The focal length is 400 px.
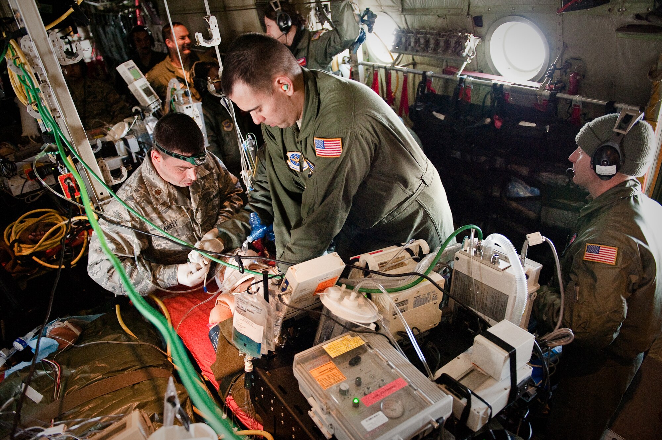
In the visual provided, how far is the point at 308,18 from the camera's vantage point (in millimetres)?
5629

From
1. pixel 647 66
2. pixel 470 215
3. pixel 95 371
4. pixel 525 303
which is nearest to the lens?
pixel 525 303

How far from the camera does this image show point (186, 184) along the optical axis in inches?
100

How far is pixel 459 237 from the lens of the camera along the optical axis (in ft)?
13.7

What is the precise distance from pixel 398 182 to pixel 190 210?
143cm

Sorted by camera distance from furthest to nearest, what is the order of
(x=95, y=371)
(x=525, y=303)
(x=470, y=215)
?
(x=470, y=215), (x=95, y=371), (x=525, y=303)

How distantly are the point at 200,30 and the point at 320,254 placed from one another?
5.56 metres

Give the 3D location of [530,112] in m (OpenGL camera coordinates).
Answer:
(1.98, 1.06, -3.96)

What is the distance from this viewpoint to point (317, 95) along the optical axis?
2.02m

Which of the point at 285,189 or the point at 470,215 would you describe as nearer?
the point at 285,189

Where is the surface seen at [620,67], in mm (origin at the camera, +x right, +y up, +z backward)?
(2416, 1272, -3340)

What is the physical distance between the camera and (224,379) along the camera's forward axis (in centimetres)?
180

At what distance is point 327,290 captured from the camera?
4.56ft

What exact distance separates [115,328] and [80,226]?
1.11 meters

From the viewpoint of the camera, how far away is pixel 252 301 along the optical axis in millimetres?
1434

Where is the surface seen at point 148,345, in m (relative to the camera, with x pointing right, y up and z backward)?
(-1.08, -0.74, -2.36)

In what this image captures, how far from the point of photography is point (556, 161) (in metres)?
3.56

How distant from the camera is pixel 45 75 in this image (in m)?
2.19

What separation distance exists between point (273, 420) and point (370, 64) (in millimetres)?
5150

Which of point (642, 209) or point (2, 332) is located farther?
point (2, 332)

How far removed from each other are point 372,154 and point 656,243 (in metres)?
1.36

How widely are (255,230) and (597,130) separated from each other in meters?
2.00

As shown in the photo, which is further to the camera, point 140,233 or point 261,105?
point 140,233
